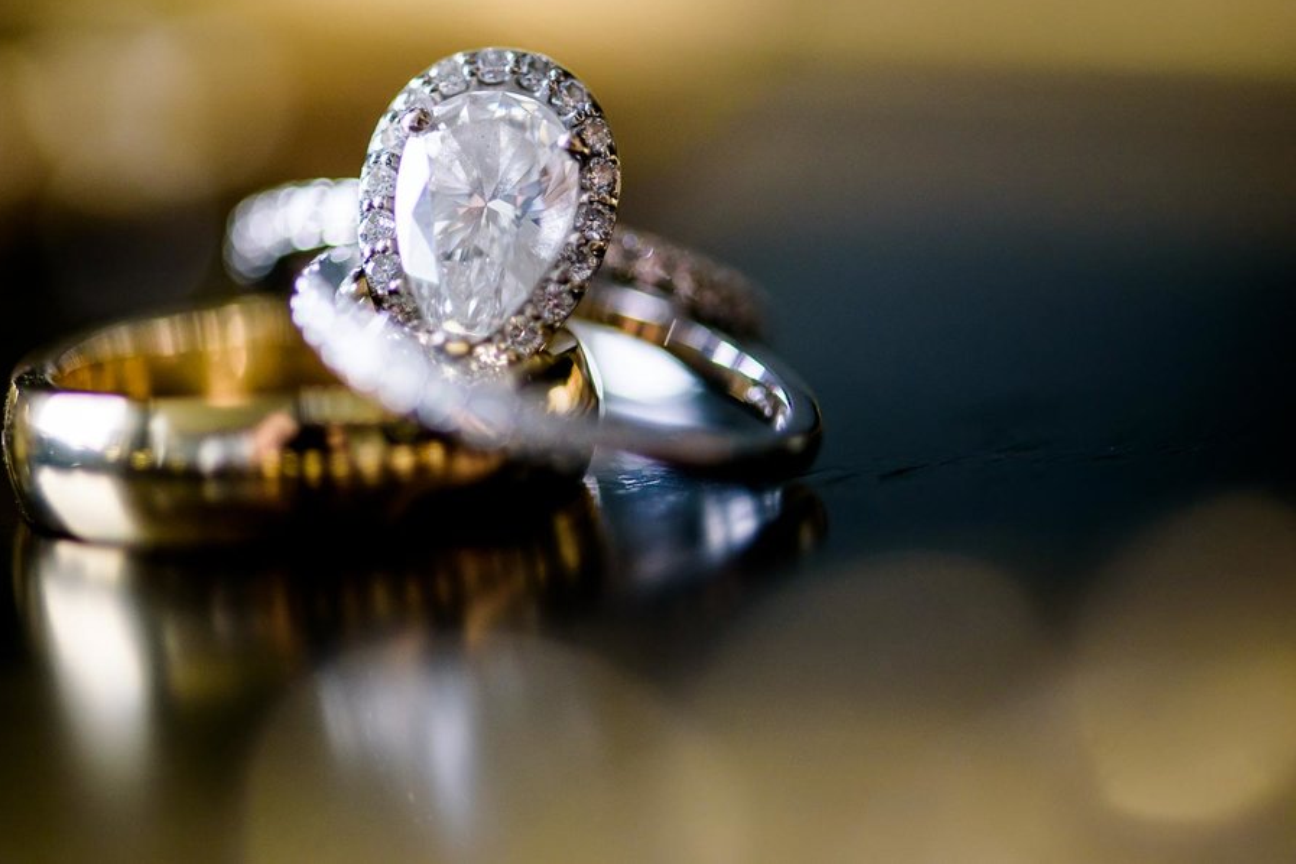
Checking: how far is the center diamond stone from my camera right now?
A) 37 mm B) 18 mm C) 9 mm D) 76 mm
D
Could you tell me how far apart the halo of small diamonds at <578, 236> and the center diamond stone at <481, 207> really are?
4 mm.
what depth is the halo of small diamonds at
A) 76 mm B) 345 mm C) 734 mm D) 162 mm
A
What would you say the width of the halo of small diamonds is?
9 mm.
